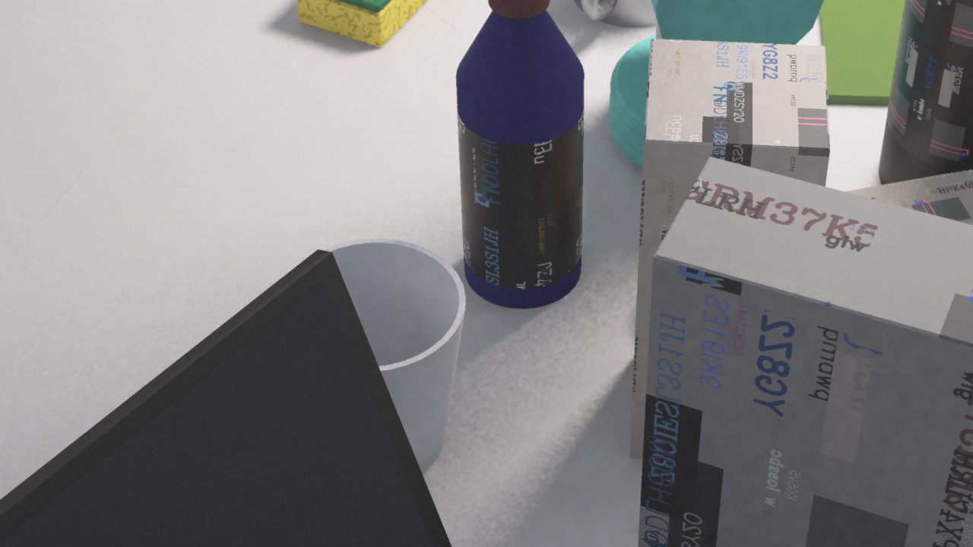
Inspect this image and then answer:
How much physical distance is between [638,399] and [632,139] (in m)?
0.226

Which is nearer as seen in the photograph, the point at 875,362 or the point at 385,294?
the point at 875,362

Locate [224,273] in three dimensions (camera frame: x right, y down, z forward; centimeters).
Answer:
(-14.4, 0.0, 101.8)

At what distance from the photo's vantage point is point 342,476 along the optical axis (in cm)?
73.3

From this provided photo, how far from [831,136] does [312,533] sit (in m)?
0.491

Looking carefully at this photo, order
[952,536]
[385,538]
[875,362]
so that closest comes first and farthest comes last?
[875,362], [952,536], [385,538]

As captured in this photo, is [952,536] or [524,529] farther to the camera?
[524,529]

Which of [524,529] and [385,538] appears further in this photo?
[524,529]

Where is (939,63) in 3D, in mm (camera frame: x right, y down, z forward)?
(237, -110, 967)

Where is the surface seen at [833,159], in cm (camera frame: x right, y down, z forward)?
(20.2, -6.7, 107.6)

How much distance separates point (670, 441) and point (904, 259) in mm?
111

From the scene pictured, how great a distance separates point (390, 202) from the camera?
105.8 centimetres

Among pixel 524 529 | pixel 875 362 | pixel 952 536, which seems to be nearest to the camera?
pixel 875 362

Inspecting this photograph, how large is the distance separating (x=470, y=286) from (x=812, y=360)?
0.426 meters

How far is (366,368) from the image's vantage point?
735mm

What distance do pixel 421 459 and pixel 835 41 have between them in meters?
0.421

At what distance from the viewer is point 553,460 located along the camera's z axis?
0.915 m

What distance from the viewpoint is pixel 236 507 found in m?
0.696

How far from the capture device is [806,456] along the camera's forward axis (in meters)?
0.625

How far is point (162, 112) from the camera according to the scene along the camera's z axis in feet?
3.684

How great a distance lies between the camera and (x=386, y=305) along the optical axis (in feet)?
3.000

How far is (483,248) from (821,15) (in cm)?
32.5

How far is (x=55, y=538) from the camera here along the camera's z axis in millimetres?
639
